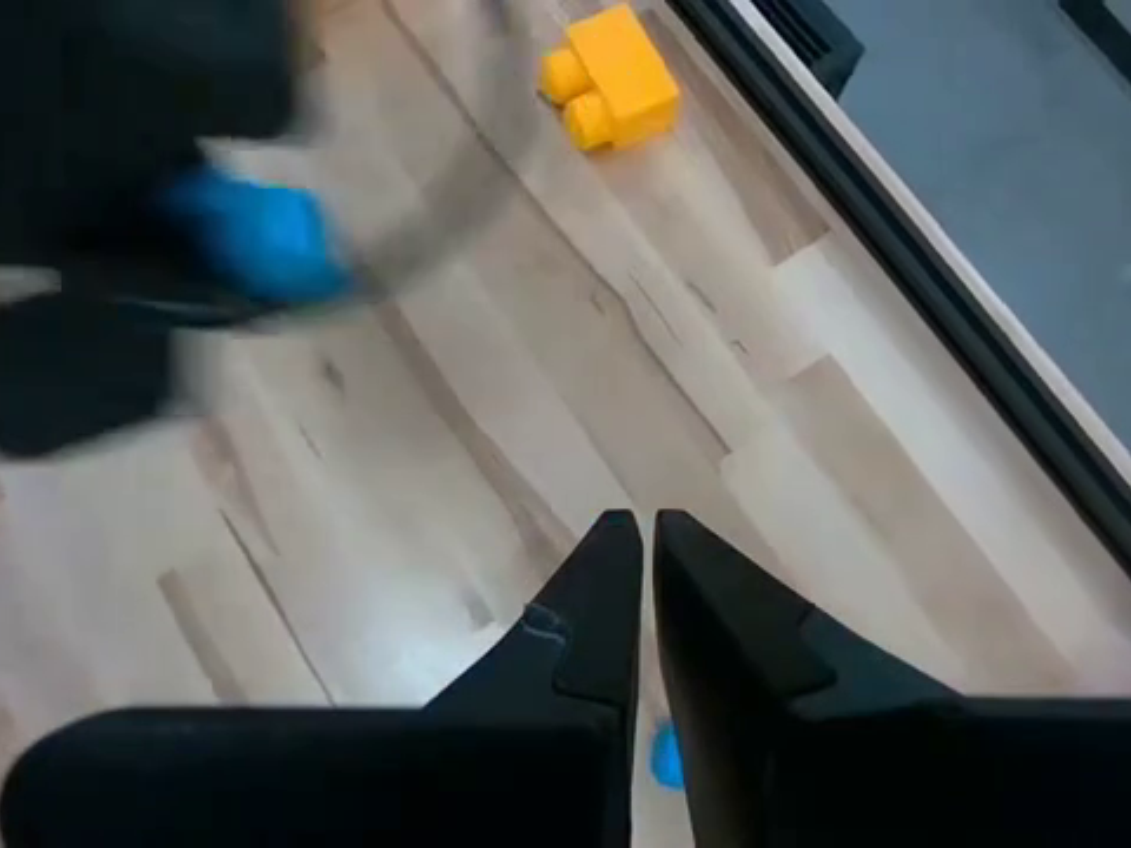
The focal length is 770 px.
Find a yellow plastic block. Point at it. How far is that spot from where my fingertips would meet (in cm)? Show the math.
Where the fingertips would meet: at (660, 549), depth ≈ 10.9 cm
Yellow plastic block: at (606, 81), depth ≈ 40.4 cm
Forward = object depth - fingertip depth = 40.4 - 10.9 = 29.5 cm
Right of the fingertips ≈ 0.1 cm
Down from the fingertips ≈ -19.6 cm
Total distance = sqrt(forward^2 + right^2 + down^2) = sqrt(29.5^2 + 0.1^2 + (-19.6)^2) = 35.4 cm
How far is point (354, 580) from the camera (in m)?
0.38
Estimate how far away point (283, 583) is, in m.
0.38
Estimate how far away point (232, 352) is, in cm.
40.6
